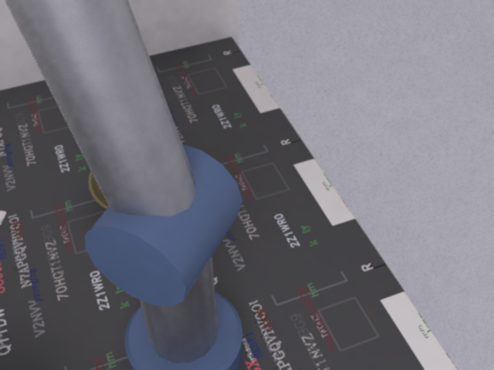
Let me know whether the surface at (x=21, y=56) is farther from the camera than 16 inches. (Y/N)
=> Y
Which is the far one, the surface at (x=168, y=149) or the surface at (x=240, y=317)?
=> I'd go with the surface at (x=240, y=317).
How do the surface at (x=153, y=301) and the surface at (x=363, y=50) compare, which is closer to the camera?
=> The surface at (x=153, y=301), it seems.
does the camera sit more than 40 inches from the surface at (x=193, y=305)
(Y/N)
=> N
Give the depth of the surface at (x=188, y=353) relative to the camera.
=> 21.9 inches from the camera.
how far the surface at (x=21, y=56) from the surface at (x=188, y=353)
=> My estimate is 20.5 inches.
